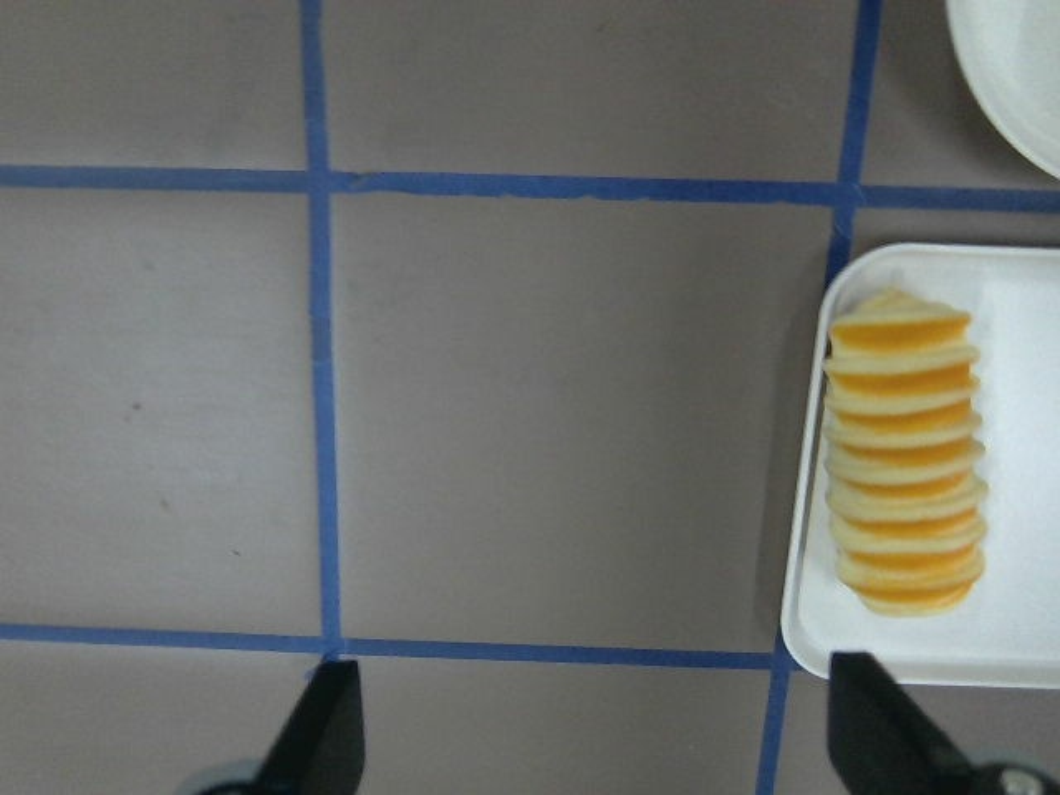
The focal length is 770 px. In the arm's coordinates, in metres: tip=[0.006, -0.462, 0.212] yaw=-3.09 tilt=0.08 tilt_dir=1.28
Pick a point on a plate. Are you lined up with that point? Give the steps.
Plate: pixel (999, 638)
Spot straight below the gripper: (570, 432)
Offset right in the image ≈ 0.220 m
Offset up in the image ≈ -0.115 m
Image right, in the arm's axes = (cos(yaw), sin(yaw)) = (cos(-3.09), sin(-3.09)) = (-0.999, -0.052)
Image up, in the arm's axes = (-sin(yaw), cos(yaw)) = (0.052, -0.999)
Move = offset right × image right + offset up × image up = 0.220 × (-0.999, -0.052) + (-0.115) × (0.052, -0.999) = (-0.226, 0.103) m
Goal = tip + move = (0.006, -0.462) + (-0.226, 0.103) = (-0.220, -0.359) m
Distance to move = √((-0.226)² + 0.103²) = 0.248 m
Lined up (within 0.02 m)? 0.248 ≥ 0.02, so no
